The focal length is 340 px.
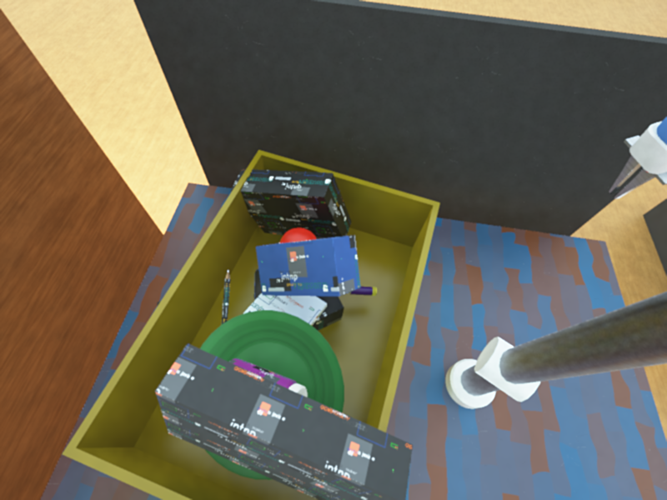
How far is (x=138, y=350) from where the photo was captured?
1.715 ft

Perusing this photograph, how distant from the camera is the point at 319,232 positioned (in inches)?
29.31

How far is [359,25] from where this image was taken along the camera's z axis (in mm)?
603

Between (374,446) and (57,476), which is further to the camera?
(57,476)

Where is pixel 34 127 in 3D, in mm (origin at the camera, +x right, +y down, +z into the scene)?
(-588, -242, 670)

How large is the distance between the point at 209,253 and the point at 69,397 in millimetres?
613

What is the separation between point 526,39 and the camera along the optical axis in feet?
1.921

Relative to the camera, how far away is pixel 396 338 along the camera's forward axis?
593 mm

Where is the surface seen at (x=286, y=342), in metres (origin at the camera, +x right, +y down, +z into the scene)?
(-0.078, 0.155, 0.568)

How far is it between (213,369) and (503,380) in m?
0.415

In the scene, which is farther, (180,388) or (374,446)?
(374,446)

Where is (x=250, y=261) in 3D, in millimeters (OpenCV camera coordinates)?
(-193, 26, 791)

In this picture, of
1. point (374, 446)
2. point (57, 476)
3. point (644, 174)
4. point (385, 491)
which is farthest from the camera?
point (57, 476)

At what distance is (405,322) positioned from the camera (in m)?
0.561

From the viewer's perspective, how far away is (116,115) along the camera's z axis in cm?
201.6

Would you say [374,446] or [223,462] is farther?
[223,462]

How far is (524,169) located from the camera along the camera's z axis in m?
0.831

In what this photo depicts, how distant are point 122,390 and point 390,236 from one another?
602mm

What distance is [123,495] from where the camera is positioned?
1.859 feet

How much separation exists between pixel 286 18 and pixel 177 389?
2.038 ft

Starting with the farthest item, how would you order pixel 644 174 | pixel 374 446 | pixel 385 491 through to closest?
pixel 644 174 > pixel 374 446 > pixel 385 491

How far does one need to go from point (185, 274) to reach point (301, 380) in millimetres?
266

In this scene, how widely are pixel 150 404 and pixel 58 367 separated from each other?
39.3cm
